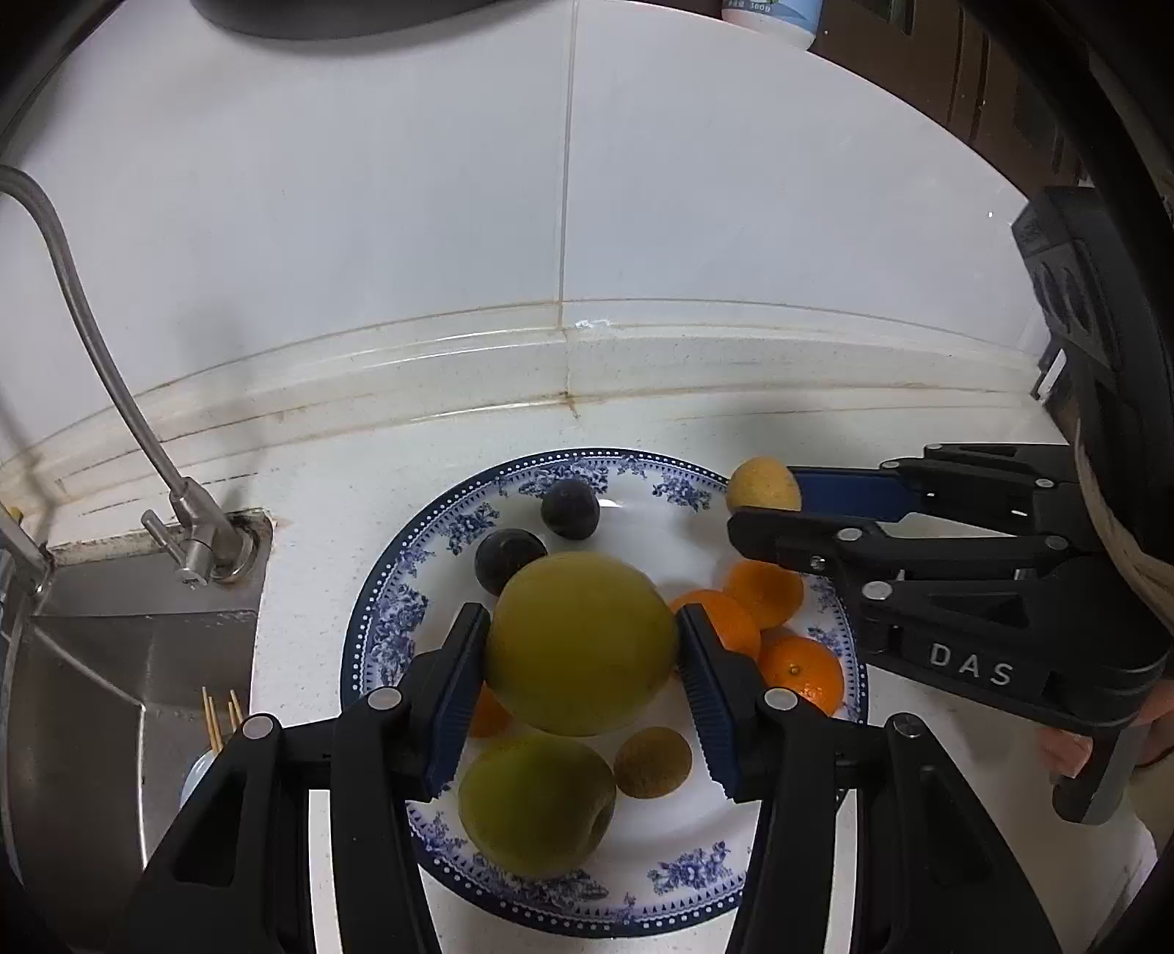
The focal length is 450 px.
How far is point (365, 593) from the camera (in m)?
0.171
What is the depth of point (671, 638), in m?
0.101
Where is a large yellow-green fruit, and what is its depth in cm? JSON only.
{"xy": [580, 647], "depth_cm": 9.0}
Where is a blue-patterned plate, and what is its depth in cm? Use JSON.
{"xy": [670, 859], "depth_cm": 11.7}
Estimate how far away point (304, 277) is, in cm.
18.9
